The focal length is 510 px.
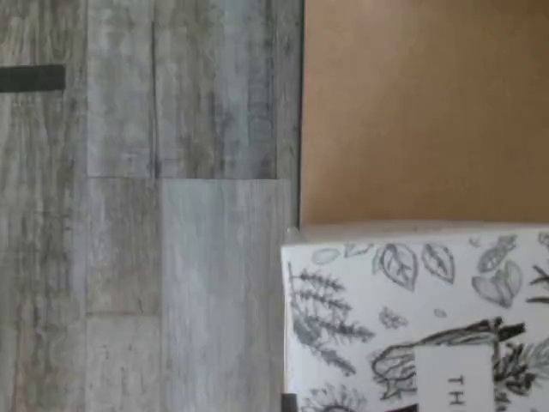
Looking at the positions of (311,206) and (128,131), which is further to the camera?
(128,131)

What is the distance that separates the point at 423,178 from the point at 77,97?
246 mm

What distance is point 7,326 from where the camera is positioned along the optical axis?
0.37 m

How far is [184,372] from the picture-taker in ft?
1.20

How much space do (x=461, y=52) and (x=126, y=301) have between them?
0.27 metres

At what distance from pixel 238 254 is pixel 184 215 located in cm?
4.7

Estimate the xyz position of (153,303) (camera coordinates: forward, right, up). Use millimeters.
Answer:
(367, -91, -62)

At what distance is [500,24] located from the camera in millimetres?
288

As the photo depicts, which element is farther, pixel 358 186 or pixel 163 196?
pixel 163 196

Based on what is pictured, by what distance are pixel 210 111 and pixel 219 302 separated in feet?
0.45

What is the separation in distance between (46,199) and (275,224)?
0.16m

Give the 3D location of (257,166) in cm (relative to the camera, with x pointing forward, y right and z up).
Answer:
(36.7, -1.7, 3.5)

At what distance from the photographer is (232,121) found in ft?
1.20

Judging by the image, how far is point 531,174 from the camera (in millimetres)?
287

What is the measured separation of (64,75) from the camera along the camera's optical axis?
1.213ft

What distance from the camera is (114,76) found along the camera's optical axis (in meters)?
0.37

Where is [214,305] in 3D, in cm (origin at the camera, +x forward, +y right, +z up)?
(36.7, -4.8, -6.4)

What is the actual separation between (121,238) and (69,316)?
0.217ft

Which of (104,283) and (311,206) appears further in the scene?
(104,283)

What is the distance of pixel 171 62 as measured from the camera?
368mm

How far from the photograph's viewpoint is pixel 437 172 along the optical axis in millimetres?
289
